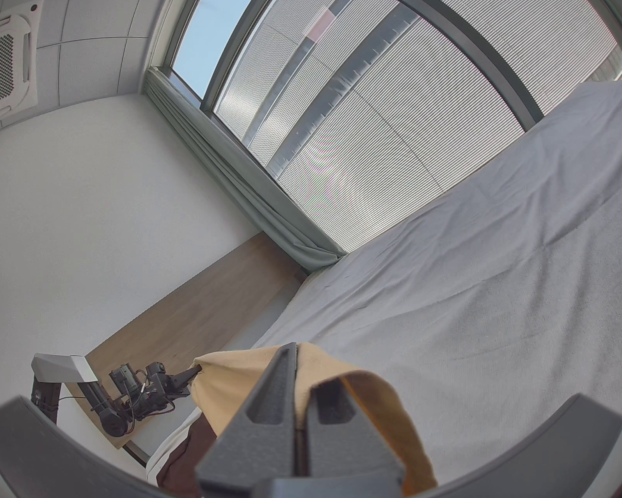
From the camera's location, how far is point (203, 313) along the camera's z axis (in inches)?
37.08

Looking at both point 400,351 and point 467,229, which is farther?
point 467,229

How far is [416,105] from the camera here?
2.627 feet

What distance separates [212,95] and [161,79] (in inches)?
23.99

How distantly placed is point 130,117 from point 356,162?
1925 mm

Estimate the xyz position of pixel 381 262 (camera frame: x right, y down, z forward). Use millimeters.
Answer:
(275, 52, 773)

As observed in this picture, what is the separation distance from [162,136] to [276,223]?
126.0 cm

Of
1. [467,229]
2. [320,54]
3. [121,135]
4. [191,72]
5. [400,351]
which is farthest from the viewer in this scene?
[191,72]

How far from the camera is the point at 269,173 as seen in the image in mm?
1376

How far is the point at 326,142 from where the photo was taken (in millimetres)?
1096

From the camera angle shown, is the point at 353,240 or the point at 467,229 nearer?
the point at 467,229

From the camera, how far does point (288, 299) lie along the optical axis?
1301 mm

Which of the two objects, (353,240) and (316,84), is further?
(353,240)

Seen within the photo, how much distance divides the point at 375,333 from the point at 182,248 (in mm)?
1099

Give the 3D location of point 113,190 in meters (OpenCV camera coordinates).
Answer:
(-1.214, -0.348, 0.878)

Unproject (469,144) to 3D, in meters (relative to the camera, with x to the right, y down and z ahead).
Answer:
(0.786, -0.495, 0.772)

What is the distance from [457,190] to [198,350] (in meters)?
1.380

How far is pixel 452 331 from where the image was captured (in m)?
0.289

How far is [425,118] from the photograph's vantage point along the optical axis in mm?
810

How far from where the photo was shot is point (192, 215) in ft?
3.853

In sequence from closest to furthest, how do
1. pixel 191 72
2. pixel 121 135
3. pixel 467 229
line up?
pixel 467 229 → pixel 121 135 → pixel 191 72

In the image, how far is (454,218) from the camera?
58.1cm

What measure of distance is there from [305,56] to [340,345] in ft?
4.659
